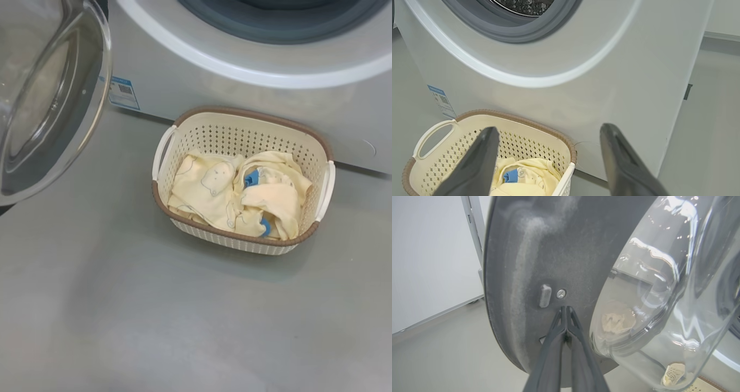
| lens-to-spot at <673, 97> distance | 33 centimeters |
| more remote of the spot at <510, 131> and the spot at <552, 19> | The spot at <510, 131> |
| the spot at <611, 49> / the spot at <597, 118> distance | 13 centimeters |
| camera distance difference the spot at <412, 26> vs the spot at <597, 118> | 9 centimeters |
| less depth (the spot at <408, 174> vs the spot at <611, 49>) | The spot at <611, 49> |
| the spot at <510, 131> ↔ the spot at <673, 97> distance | 33 centimeters |
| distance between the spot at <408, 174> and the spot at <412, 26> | 29 centimeters |
